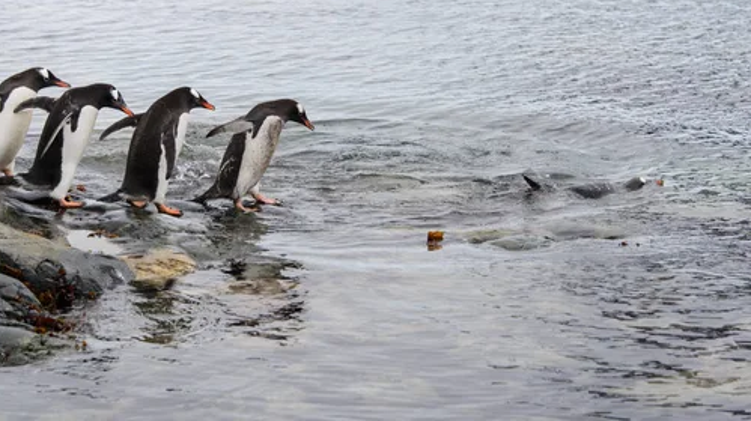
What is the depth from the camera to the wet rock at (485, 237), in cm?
1781.9
